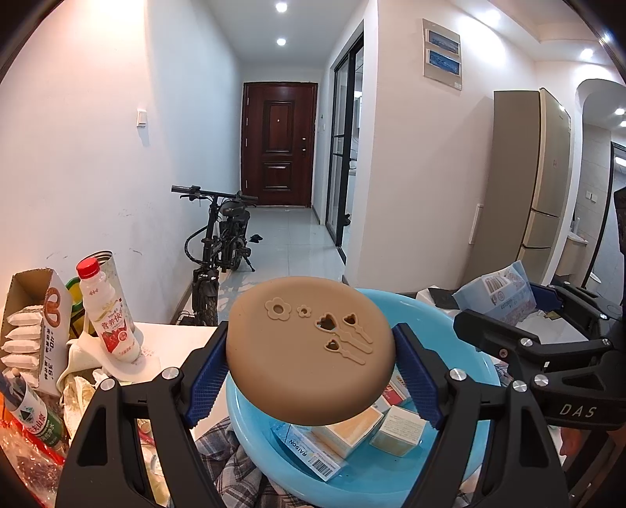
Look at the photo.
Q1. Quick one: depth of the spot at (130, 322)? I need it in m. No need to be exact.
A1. Around 0.36 meters.

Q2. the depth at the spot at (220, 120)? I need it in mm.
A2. Around 2132 millimeters.

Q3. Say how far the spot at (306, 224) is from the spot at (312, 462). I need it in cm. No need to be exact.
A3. Around 317 centimeters.

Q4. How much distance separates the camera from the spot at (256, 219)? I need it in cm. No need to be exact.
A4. Around 331 centimeters.

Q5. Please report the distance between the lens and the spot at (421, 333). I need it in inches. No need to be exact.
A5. Around 12 inches.

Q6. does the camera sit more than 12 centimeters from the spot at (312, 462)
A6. Yes.

